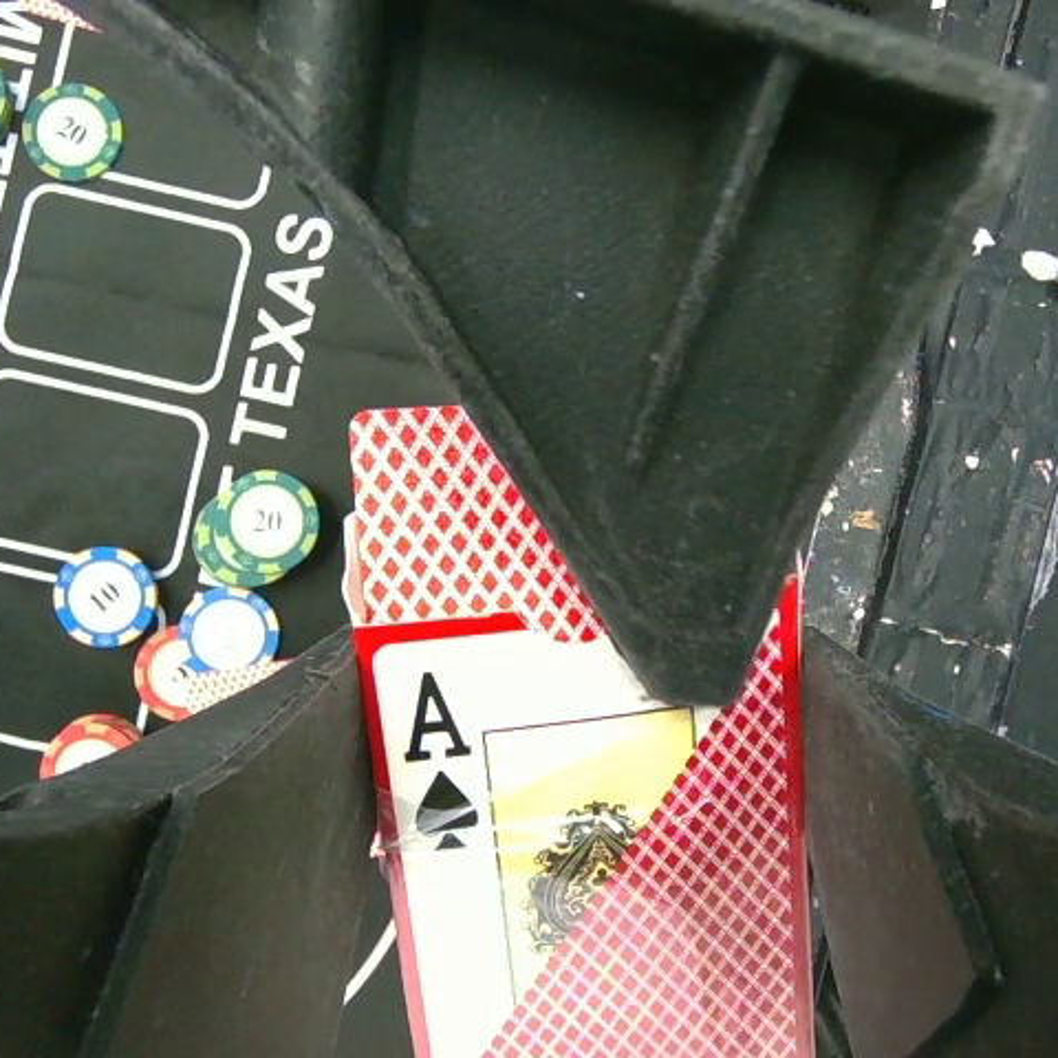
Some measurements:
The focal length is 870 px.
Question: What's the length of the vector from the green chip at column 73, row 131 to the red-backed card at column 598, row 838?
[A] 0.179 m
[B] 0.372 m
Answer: B

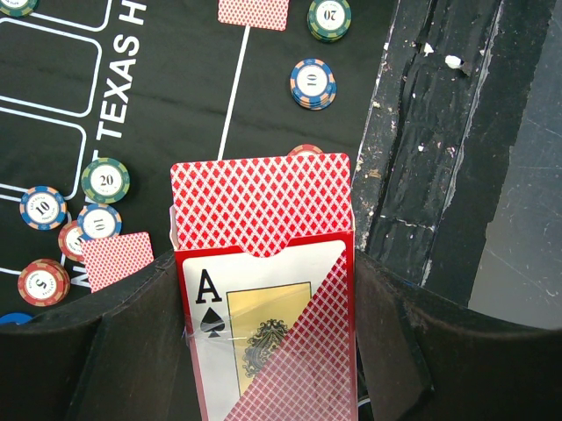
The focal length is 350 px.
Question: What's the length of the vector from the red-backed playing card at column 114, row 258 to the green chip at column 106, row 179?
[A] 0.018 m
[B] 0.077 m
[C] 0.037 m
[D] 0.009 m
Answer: B

